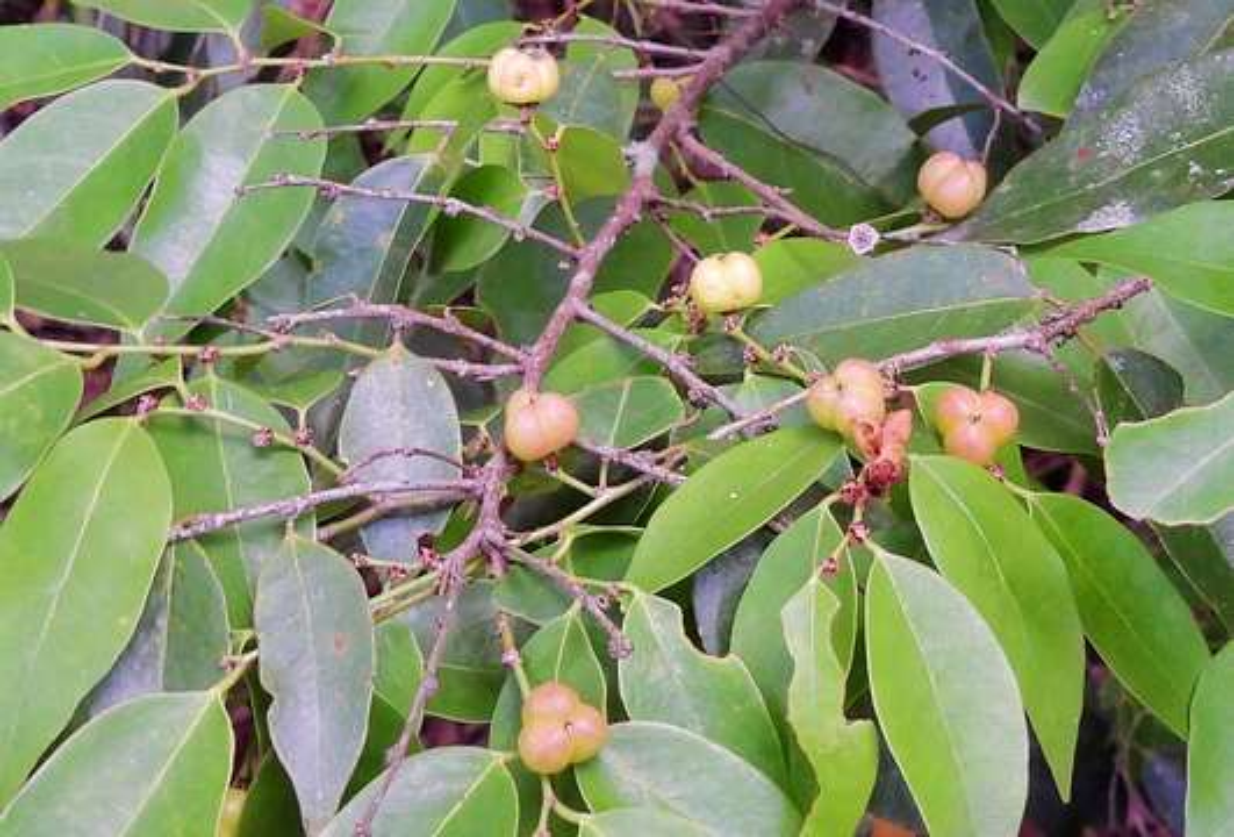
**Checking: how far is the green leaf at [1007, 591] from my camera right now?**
About 34.1cm.

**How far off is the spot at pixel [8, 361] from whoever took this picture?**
About 36.8cm.

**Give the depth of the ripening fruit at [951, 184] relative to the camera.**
About 42.5cm.

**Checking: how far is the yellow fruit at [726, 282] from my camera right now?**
About 38.6cm.

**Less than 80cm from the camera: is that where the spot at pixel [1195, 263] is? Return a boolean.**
True

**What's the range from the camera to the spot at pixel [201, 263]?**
About 40.3cm.

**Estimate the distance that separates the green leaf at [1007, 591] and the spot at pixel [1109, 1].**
About 15.1cm.

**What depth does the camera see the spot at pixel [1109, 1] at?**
About 43.9cm.

